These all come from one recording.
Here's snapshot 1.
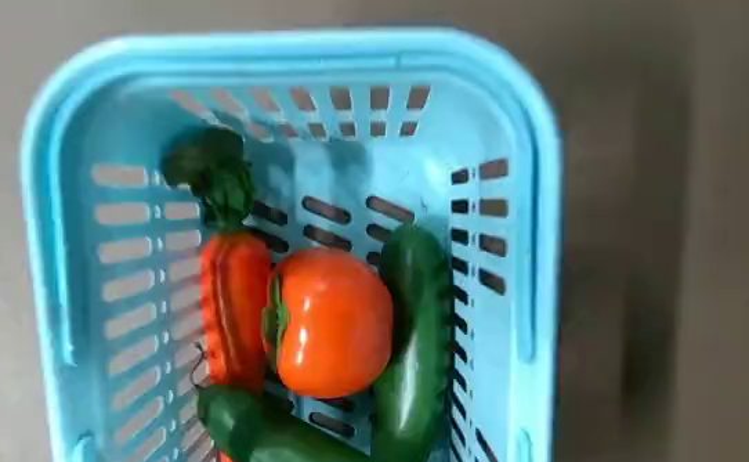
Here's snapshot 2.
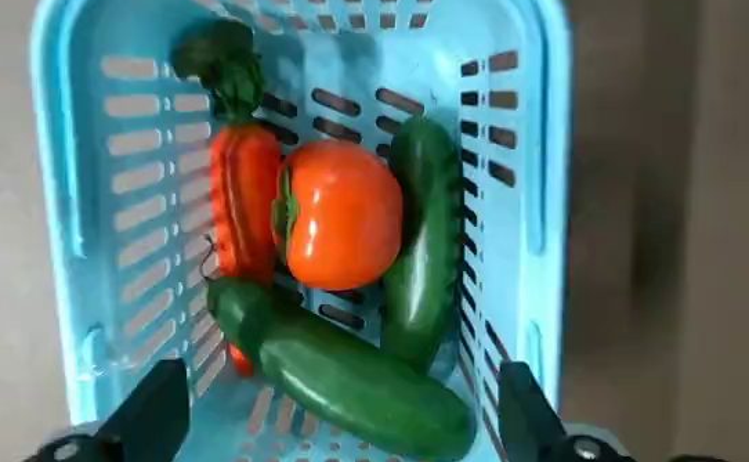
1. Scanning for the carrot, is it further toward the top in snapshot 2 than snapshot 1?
yes
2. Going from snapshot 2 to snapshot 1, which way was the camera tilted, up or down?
up
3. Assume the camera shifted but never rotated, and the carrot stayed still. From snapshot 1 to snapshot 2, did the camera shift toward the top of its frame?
no
